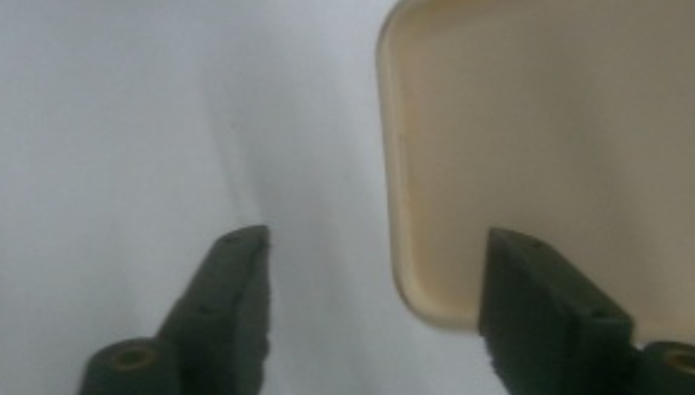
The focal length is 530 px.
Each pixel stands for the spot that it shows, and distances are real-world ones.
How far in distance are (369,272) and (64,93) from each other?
0.13 metres

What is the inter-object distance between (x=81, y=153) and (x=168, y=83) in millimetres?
44

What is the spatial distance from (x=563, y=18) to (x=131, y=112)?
15.1 cm

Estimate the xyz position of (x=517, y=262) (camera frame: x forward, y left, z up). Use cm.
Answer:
(8.8, -2.8, -1.1)

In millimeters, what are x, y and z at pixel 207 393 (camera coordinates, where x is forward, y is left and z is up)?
(69, 19, -27)

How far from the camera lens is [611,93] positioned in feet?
0.39

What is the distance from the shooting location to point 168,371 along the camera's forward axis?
6.2 centimetres

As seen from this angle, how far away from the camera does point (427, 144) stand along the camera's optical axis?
0.14 m

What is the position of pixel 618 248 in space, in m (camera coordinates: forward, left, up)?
(0.097, -0.049, -0.009)

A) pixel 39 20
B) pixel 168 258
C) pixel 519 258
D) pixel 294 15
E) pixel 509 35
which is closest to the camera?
pixel 519 258

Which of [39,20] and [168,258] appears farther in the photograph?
[39,20]

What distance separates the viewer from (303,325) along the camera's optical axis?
0.597 ft

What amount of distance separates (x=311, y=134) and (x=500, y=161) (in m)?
0.11

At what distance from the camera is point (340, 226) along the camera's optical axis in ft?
0.67

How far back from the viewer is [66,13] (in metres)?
0.20

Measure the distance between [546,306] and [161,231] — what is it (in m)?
0.14

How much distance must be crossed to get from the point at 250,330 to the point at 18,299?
11.5cm

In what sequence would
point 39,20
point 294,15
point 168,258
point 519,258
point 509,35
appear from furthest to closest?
point 294,15 > point 39,20 > point 168,258 > point 509,35 > point 519,258

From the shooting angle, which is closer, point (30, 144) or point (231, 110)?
point (30, 144)

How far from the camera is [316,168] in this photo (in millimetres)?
211

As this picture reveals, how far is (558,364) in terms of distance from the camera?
74mm

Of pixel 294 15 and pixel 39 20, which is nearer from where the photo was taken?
pixel 39 20

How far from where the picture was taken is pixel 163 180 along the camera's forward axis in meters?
0.19
